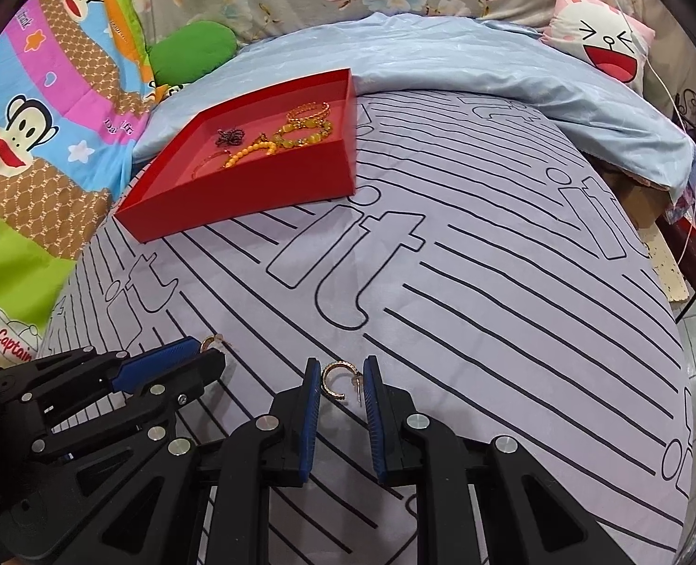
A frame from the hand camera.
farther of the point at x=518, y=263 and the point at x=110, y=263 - The point at x=110, y=263
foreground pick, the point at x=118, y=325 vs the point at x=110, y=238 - The point at x=118, y=325
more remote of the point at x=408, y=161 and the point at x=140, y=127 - The point at x=140, y=127
